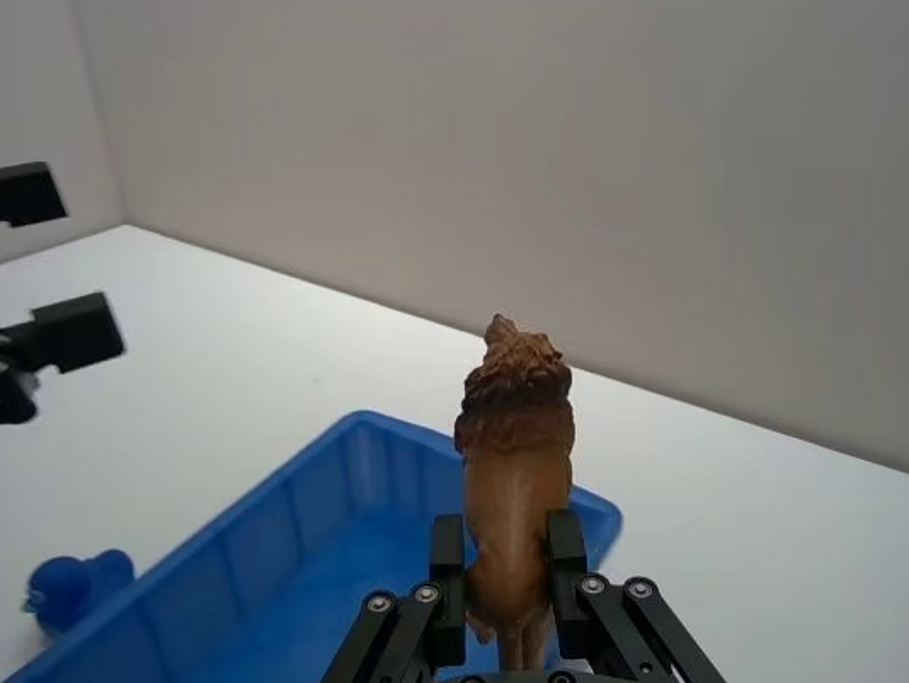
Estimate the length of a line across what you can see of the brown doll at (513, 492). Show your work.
Actual size ≈ 2.7 cm
Endpoints: (465, 492), (569, 492)
Size in the image = 569 − 465 = 104 px
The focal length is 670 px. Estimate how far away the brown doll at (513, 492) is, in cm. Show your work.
Depth = focal length × actual size ÷ size in the image = 670 × 2.7 ÷ 104 = 17.4 cm
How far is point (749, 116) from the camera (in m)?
0.439
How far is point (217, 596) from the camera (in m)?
0.335
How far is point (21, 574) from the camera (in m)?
0.392
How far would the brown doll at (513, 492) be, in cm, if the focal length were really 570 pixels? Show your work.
Depth = focal length × actual size ÷ size in the image = 570 × 2.7 ÷ 104 = 14.8 cm
